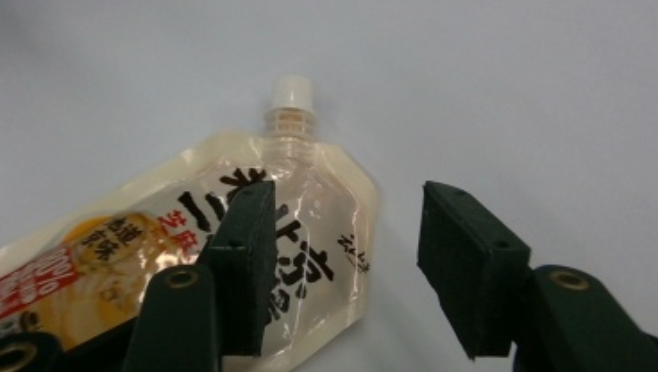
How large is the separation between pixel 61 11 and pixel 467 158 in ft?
0.73

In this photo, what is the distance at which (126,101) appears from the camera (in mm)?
178

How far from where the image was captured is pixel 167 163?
0.16m

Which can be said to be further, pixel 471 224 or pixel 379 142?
pixel 379 142

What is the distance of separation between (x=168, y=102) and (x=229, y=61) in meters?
0.04

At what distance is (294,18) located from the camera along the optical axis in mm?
210

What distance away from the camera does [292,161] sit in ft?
0.51

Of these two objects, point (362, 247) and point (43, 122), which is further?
point (43, 122)

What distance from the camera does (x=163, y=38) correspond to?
19.7 centimetres

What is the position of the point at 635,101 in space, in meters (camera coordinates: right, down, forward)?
(0.155, -0.043, 0.201)

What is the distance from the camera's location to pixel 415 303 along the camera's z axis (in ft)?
0.48

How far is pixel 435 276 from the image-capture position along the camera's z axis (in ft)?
0.29

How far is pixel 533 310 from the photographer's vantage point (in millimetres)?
66

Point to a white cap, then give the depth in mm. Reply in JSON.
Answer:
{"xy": [290, 92], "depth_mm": 161}

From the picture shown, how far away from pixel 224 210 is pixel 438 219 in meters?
0.09

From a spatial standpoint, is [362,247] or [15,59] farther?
[15,59]

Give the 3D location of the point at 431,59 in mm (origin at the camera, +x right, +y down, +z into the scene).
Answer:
(53, -65, 203)

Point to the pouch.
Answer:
(143, 269)

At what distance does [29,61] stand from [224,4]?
101 mm
